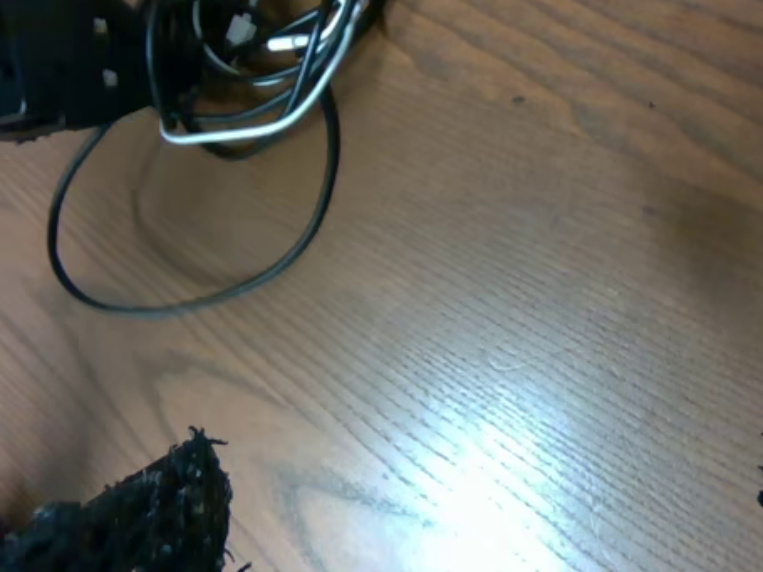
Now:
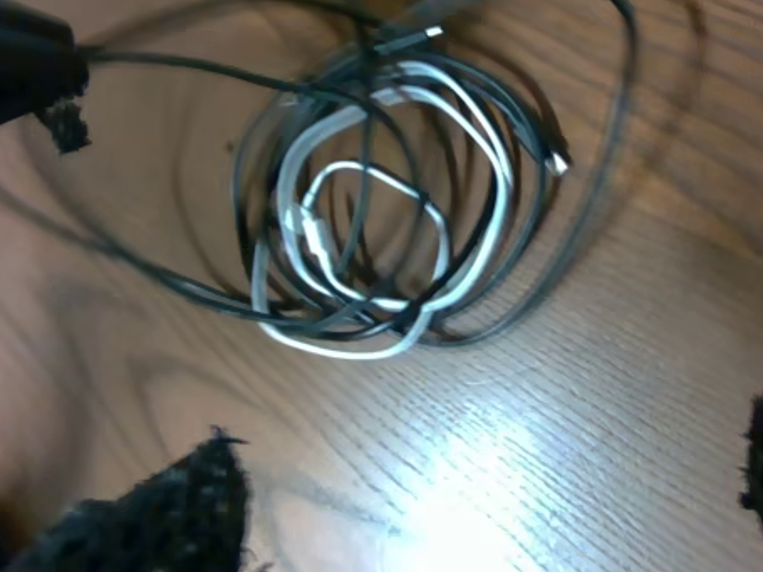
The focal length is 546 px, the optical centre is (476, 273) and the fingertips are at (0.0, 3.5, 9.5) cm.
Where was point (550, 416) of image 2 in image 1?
[589, 399]
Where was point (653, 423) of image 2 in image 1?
[698, 400]
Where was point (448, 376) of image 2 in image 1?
[478, 362]
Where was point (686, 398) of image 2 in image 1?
[732, 373]
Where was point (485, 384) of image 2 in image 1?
[518, 369]
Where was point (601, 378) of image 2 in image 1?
[643, 356]
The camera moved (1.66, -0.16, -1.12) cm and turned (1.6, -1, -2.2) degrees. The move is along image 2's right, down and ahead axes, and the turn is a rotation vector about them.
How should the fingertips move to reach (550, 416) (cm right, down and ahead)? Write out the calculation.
In image 1: (589, 399)
Lens distortion: small
Without the rotation = (589, 399) rotated by (-1.6, 1, 2.2) degrees = (595, 420)
Shift in x = 595 - 550 = 45 px
Pixels from centre = 595 - 476 = 119 px
Depth = (focal length * move right - pixels from centre * move ahead) / shift = (546 * 1.66 - 119 * (-1.12)) / 45 = (906.36 - (-133.28)) / 45 = 1039.64 / 45 = 23.1 cm
Right of the camera = (x - centre x) * depth / focal length = (550 - 476) * 23.1 / 546 = 3.1 cm
Down from the camera = (y - centre y) * depth / focal length = (416 - 273) * 23.1 / 546 = 6.1 cm
Offset = (right, down, depth) - fingertips = (3.1, 6.1, 23.1) - (0.0, 3.5, 9.5) = (3.1, 2.6, 13.6) cm
Is that point where the fingertips would close? no
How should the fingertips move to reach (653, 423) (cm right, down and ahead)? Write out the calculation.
In image 1: (698, 400)
Lens distortion: small
Without the rotation = (698, 400) rotated by (-1.6, 1, 2.2) degrees = (705, 426)
Shift in x = 705 - 653 = 52 px
Pixels from centre = 705 - 476 = 229 px
Depth = (focal length * move right - pixels from centre * move ahead) / shift = (546 * 1.66 - 229 * (-1.12)) / 52 = (906.36 - (-256.48)) / 52 = 1162.84 / 52 = 22.4 cm
Right of the camera = (x - centre x) * depth / focal length = (653 - 476) * 22.4 / 546 = 7.3 cm
Down from the camera = (y - centre y) * depth / focal length = (423 - 273) * 22.4 / 546 = 6.2 cm
Offset = (right, down, depth) - fingertips = (7.3, 6.2, 22.4) - (0.0, 3.5, 9.5) = (7.3, 2.7, 12.9) cm
Is that point where the fingertips would close? no
